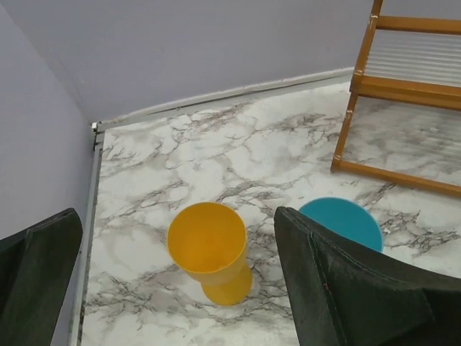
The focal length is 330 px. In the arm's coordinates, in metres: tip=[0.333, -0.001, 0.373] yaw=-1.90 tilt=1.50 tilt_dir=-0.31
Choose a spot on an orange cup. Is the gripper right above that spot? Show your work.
Orange cup: pixel (205, 233)
Spot straight below the gripper: (244, 343)
Error right in the picture ≈ -0.028 m
Error up in the picture ≈ 0.106 m
Picture right, in the arm's axes = (cos(yaw), sin(yaw)) = (cos(-1.90), sin(-1.90)) = (-0.323, -0.946)
Picture up, in the arm's axes = (-sin(yaw), cos(yaw)) = (0.946, -0.323)
Move = error right * picture right + error up * picture up = -0.028 * (-0.323, -0.946) + 0.106 * (0.946, -0.323) = (0.109, -0.008) m
Goal = tip + move = (0.333, -0.001) + (0.109, -0.008) = (0.442, -0.009) m
Length of the move = sqrt(0.109^2 + (-0.008)^2) = 0.109 m
Lined up (within 0.02 m)? 0.109 >= 0.02, so no
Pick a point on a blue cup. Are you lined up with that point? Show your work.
Blue cup: pixel (345, 218)
Spot straight below the gripper: (244, 343)
Error right in the picture ≈ 0.127 m
Error up in the picture ≈ 0.092 m
Picture right, in the arm's axes = (cos(yaw), sin(yaw)) = (cos(-1.90), sin(-1.90)) = (-0.323, -0.946)
Picture up, in the arm's axes = (-sin(yaw), cos(yaw)) = (0.946, -0.323)
Move = error right * picture right + error up * picture up = 0.127 * (-0.323, -0.946) + 0.092 * (0.946, -0.323) = (0.046, -0.150) m
Goal = tip + move = (0.333, -0.001) + (0.046, -0.150) = (0.379, -0.151) m
Length of the move = sqrt(0.046^2 + (-0.150)^2) = 0.157 m
Lined up (within 0.02 m)? 0.157 >= 0.02, so no
